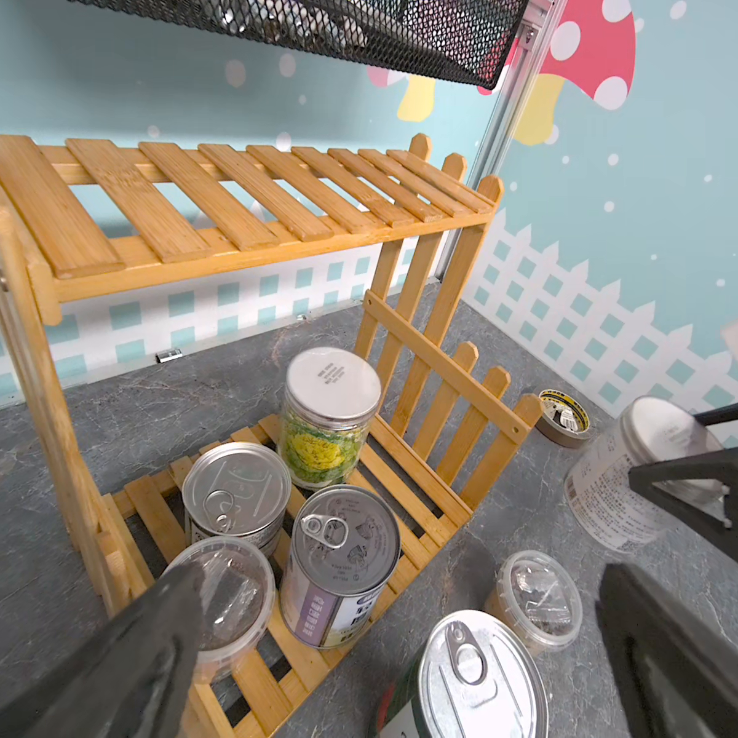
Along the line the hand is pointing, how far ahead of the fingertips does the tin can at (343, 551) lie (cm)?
13 centimeters
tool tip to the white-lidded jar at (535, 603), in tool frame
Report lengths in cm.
right by 11 centimeters / down by 23 centimeters / forward by 15 centimeters
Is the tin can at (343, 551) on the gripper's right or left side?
left
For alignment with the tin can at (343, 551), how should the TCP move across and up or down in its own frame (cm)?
left by 4 centimeters / down by 14 centimeters
